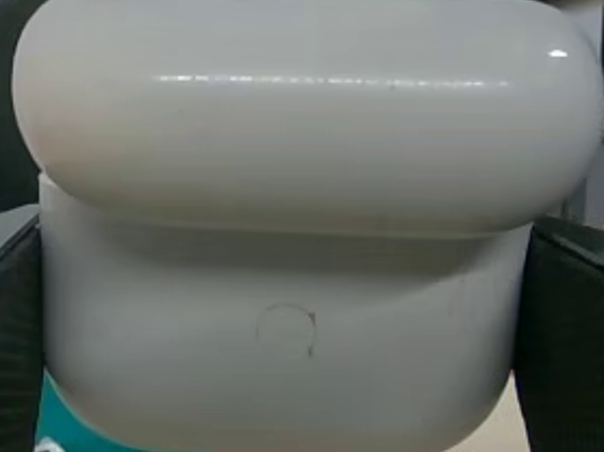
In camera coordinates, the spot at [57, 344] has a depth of 8.9 cm.
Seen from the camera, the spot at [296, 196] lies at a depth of 7.6 cm.
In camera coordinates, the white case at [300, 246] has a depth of 8.5 cm.
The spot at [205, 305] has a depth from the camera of 8.6 cm.
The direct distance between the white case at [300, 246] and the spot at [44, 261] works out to 2.8 cm.
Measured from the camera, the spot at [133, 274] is 8.5 cm away.
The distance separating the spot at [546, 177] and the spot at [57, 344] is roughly 5.2 cm.
